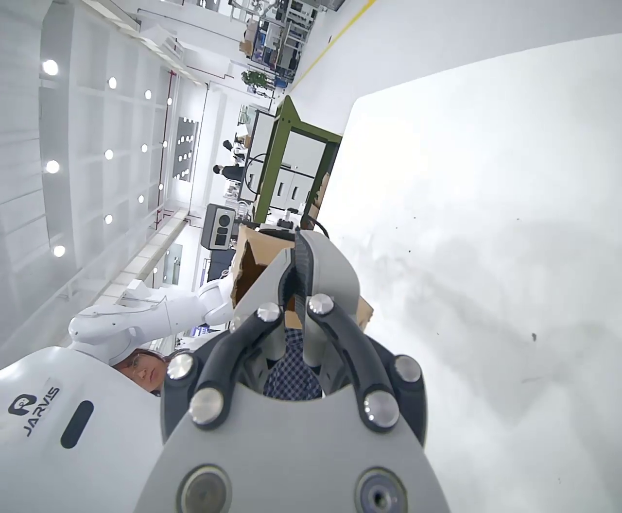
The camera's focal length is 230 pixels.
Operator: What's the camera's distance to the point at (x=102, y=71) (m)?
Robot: About 3.71 m
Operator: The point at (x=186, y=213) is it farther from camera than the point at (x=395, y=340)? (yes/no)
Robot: Yes
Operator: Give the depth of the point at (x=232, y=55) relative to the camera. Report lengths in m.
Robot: About 4.30 m
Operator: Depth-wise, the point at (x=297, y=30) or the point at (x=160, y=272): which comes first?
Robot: The point at (x=297, y=30)
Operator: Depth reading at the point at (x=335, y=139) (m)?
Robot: About 0.93 m
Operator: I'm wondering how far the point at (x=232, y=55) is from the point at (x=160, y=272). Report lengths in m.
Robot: About 5.08 m
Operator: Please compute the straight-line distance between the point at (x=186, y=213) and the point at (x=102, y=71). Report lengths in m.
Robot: About 3.40 m
